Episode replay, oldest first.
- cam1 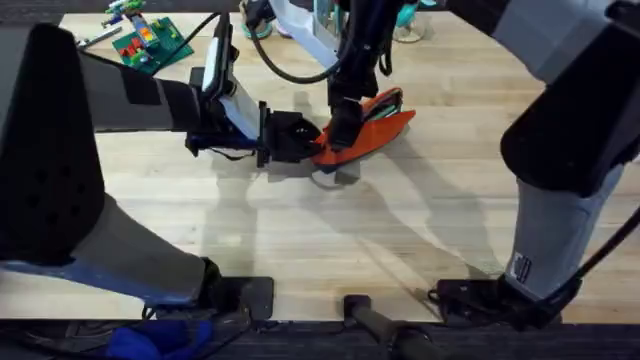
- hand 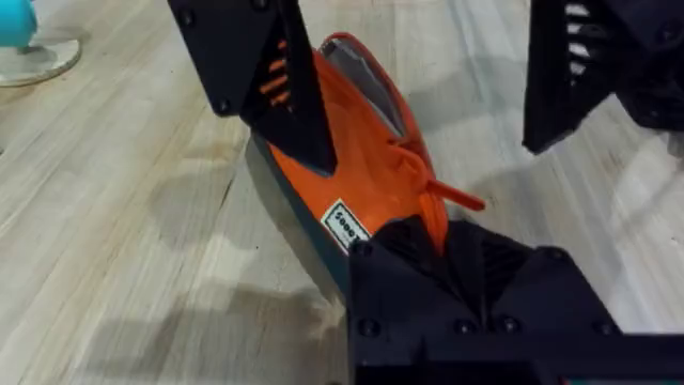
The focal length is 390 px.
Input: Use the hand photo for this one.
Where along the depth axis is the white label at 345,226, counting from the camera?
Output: Maybe 232 millimetres.
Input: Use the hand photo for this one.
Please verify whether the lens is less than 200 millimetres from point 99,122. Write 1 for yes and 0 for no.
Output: 0
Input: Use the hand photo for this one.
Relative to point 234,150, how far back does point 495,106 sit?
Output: It's 66 millimetres deeper.
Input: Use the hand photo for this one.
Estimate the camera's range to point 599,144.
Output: The depth is 369 millimetres.
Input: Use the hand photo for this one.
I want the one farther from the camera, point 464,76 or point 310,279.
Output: Point 464,76, by depth.
